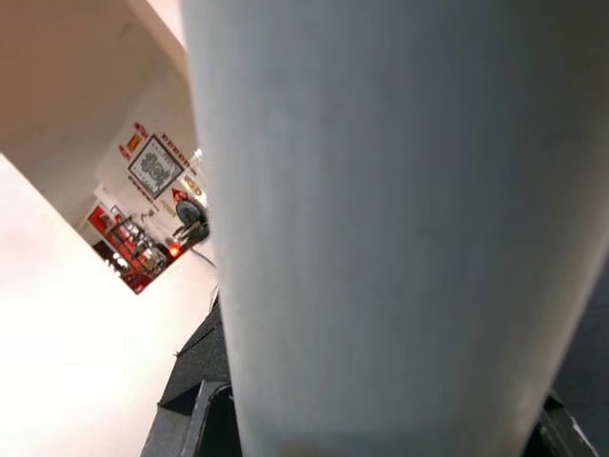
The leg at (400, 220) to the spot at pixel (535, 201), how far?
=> 1.4 centimetres
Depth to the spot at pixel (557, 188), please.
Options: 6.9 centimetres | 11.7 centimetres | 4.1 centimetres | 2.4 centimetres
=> 4.1 centimetres
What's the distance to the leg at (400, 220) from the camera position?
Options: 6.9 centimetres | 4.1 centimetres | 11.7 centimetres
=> 4.1 centimetres
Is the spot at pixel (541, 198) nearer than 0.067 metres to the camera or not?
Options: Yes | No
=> Yes
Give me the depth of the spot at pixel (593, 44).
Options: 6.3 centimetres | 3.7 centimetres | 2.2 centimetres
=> 3.7 centimetres
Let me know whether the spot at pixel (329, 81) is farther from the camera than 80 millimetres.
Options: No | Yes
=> No
